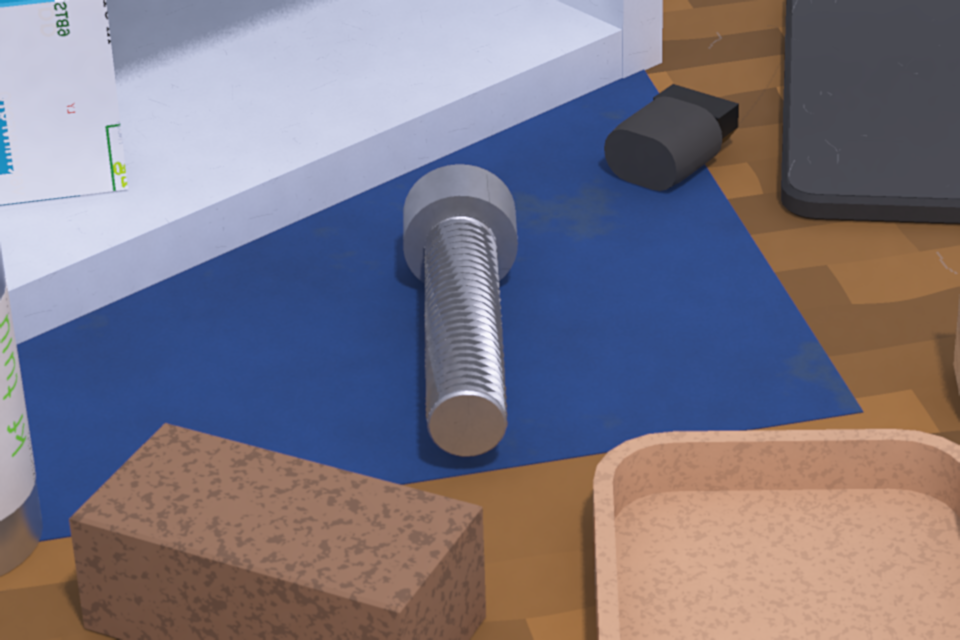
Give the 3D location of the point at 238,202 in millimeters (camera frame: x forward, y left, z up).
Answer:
(704, 68, 33)

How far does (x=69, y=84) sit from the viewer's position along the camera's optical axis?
2.245ft

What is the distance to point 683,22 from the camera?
827mm

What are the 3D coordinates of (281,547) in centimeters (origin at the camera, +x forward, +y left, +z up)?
(53.9, 4.3, -4.9)

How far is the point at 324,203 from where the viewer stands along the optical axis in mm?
727

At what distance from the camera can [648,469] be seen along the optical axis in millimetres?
597

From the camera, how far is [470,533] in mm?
548

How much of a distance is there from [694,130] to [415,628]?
0.801 feet

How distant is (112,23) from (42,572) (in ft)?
0.859

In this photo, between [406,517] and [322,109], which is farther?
[322,109]

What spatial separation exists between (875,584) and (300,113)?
25.5 centimetres

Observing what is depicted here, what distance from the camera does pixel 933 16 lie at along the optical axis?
2.648 ft

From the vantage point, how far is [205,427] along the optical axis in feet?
2.083

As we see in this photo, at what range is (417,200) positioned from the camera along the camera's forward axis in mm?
677

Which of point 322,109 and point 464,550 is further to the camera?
point 322,109

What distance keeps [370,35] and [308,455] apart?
0.204m

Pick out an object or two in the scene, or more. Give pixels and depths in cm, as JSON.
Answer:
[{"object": "plug", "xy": [670, 137], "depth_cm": 72.3}, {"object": "bolt", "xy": [462, 300], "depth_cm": 63.6}]

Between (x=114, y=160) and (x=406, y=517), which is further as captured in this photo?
(x=114, y=160)
